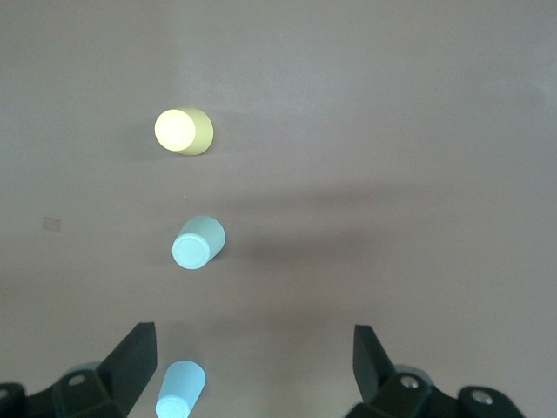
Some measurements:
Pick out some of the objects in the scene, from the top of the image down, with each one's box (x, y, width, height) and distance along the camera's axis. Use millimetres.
- yellow cylinder: [154, 108, 59, 48], 466 mm
- light blue cylinder: [172, 216, 53, 53], 497 mm
- light blue cylinder: [156, 361, 50, 57], 568 mm

